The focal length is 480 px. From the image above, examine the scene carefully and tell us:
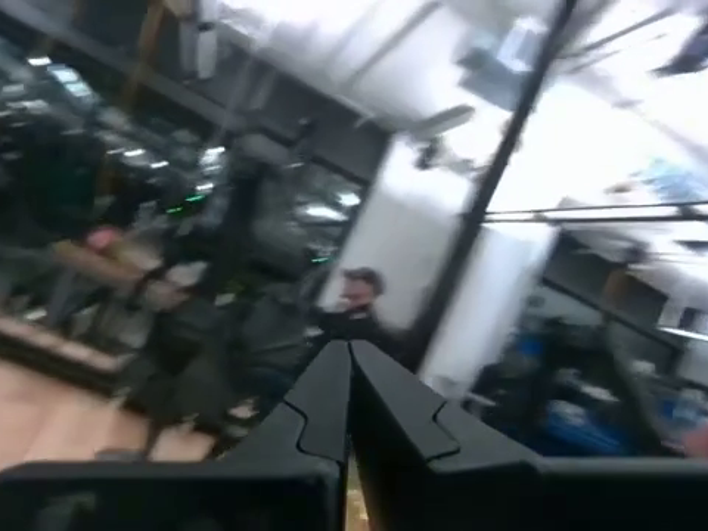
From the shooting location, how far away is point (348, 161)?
4.93 meters

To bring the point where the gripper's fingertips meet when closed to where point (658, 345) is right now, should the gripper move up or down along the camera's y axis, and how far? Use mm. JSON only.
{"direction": "down", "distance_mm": 802}

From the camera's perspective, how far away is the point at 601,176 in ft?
12.73

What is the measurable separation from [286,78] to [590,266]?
139.10 inches

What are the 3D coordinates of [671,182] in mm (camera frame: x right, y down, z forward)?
(2278, -601, 3646)

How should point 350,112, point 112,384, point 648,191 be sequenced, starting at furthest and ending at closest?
point 350,112, point 648,191, point 112,384

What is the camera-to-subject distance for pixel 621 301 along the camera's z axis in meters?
5.04

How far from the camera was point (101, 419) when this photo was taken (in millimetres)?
602

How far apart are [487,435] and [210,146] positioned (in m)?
4.77

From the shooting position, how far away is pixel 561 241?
4853 millimetres

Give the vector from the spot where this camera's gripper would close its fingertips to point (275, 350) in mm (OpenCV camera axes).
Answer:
(-74, 58, 328)

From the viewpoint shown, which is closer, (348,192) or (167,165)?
(167,165)

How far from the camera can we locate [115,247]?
2069 mm

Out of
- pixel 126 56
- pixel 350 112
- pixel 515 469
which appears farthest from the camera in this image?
pixel 350 112

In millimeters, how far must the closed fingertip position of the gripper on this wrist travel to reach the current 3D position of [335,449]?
49

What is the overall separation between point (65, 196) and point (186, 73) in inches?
63.09

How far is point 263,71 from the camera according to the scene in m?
4.62

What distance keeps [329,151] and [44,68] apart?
2.72 meters

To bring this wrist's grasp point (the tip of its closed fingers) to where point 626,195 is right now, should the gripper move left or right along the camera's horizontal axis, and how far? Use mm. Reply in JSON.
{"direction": "right", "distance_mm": 2057}

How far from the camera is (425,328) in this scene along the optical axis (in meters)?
0.82

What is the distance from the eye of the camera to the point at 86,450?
0.52 metres

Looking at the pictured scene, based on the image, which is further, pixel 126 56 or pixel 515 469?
pixel 126 56

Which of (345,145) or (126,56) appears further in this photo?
(345,145)

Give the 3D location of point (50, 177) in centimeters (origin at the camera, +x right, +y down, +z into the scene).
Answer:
(-274.4, -79.7, 407.0)

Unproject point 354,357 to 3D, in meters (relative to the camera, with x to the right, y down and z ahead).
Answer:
(0.000, 0.018, 0.094)

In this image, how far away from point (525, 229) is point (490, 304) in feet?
2.55

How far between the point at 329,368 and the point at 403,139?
5.16 meters
